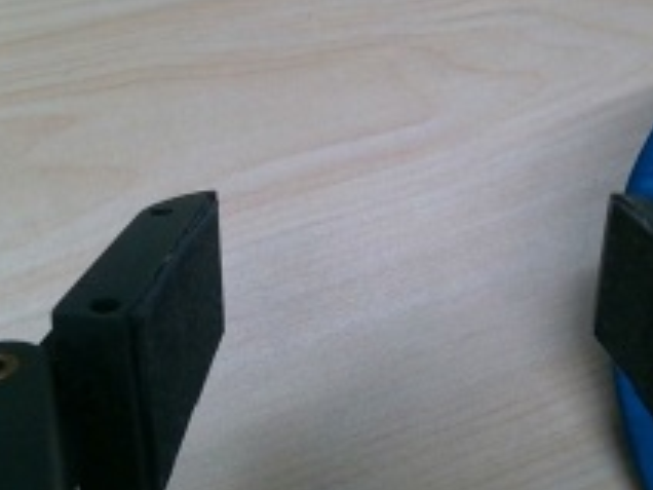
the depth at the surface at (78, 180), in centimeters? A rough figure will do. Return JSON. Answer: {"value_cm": 16}
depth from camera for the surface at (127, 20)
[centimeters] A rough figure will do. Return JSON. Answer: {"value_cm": 19}
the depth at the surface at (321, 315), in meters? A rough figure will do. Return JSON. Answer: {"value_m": 0.14}
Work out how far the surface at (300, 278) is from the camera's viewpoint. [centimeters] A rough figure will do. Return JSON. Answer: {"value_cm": 15}
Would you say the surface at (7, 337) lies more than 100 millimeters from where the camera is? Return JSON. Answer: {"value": true}
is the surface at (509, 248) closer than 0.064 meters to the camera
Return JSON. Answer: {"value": false}
